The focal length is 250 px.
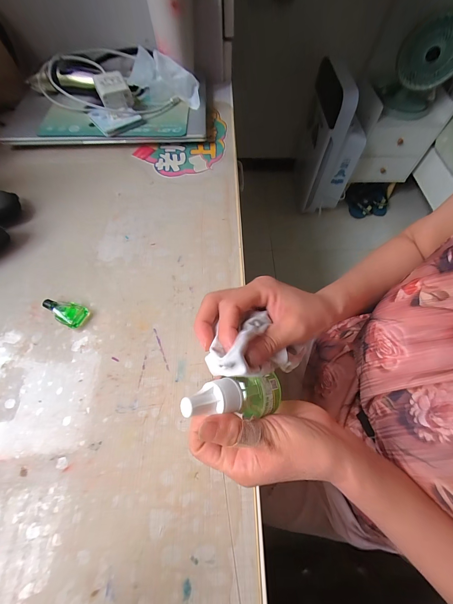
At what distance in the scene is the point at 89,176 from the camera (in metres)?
0.407

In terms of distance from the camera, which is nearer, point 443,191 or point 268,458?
point 268,458

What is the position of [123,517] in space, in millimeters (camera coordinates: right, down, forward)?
(-87, 182, 213)

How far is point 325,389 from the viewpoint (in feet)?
1.210

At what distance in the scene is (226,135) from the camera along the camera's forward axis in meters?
0.464

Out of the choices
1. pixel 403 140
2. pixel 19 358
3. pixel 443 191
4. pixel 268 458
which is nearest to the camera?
pixel 268 458

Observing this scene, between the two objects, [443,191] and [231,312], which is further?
[443,191]

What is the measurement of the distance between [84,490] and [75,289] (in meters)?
0.213

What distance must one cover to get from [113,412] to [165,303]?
0.422 ft

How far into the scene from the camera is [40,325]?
29.1 cm

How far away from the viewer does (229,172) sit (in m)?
0.421

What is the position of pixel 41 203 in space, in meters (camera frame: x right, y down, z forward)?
(-0.278, -0.148, 0.377)

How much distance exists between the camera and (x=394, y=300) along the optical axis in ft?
0.820

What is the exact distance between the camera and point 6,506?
21.4 centimetres

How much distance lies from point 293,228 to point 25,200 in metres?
1.163

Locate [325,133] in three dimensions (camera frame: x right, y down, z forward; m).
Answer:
(0.390, -0.667, 0.992)

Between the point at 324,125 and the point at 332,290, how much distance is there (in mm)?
1009

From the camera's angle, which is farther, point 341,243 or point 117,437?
point 341,243

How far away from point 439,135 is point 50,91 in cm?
140.4

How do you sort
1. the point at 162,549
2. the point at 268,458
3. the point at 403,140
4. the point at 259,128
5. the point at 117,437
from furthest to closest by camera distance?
the point at 259,128 > the point at 403,140 > the point at 117,437 > the point at 162,549 > the point at 268,458

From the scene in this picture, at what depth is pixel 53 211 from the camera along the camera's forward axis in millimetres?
369

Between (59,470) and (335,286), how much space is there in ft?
1.049

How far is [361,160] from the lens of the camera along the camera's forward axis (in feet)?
3.802
